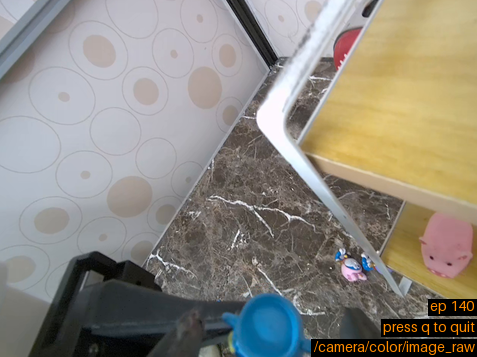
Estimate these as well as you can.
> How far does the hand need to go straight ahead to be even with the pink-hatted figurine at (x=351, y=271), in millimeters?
208 millimetres.
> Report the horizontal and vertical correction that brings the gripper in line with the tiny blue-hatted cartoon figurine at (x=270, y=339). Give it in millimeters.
Left: 1 millimetre, then down: 2 millimetres.
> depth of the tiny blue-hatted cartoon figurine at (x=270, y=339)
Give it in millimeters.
92 millimetres.
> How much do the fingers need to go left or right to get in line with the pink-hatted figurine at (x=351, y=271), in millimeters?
Right: 112 millimetres.
